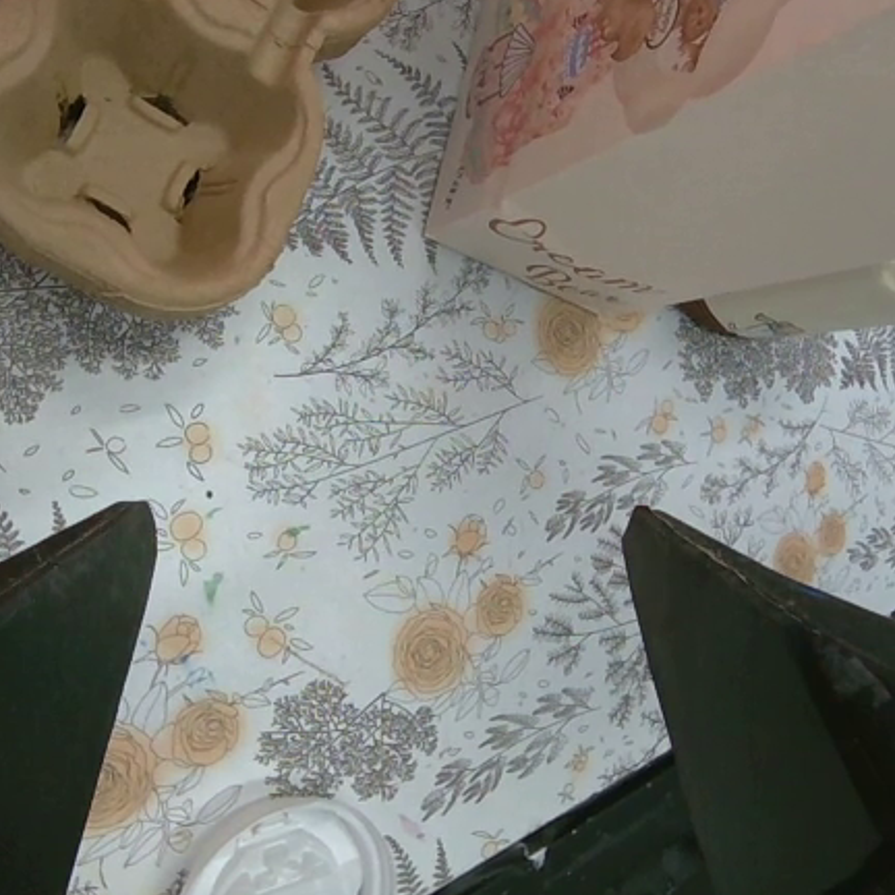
Along the direction of approach, how far does the brown cardboard carrier near x=135, y=100 lie ahead of the tips?
7.4 in.

Could you work out how far sideways the hand needs to shift to line up with the brown cardboard carrier near x=135, y=100?
Left: 3.6 in.

